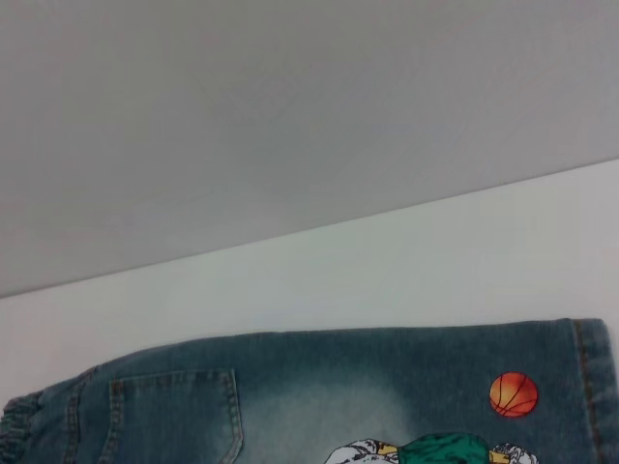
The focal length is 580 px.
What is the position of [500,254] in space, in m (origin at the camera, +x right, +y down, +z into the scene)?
(0.134, 0.016, 0.428)

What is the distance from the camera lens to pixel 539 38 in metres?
0.364

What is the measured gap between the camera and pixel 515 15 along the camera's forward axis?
1.163 feet

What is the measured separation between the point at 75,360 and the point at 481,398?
0.429m

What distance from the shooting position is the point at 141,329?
58.3cm

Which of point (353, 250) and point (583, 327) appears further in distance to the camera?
point (353, 250)

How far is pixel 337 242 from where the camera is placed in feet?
1.728

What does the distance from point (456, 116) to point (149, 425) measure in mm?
328

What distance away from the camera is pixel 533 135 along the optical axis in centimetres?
42.7

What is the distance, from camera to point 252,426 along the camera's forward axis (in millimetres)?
413

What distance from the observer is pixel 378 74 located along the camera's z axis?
40.3 centimetres

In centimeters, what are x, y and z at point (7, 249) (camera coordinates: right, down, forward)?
(-33.6, 1.8, 64.3)

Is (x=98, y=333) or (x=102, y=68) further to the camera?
(x=98, y=333)

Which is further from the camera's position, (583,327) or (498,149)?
(498,149)

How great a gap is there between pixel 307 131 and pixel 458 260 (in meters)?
0.152

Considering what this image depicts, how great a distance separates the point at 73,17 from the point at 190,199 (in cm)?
18.8

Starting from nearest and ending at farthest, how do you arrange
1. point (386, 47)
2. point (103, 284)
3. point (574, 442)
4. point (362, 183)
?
point (574, 442)
point (386, 47)
point (362, 183)
point (103, 284)

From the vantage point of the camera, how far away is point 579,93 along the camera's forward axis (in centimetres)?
39.2

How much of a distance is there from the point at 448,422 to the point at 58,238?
0.448 metres

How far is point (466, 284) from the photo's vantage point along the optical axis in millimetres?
426

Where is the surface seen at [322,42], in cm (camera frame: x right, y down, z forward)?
(0.4, -12.6, 38.7)

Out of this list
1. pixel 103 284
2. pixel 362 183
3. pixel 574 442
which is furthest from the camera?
pixel 103 284

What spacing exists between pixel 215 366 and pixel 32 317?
13.62 inches
